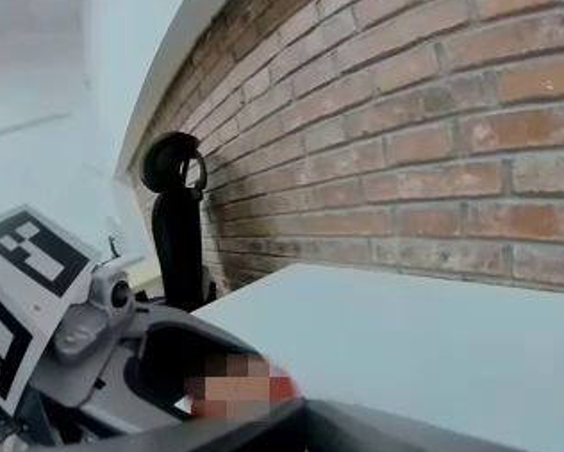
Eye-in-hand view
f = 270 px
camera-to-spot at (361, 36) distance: 39.5 cm
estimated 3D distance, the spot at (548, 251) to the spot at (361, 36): 42.3 cm
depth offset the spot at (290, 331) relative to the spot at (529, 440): 26.6 cm
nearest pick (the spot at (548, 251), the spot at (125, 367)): the spot at (125, 367)
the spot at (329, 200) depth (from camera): 54.4 cm
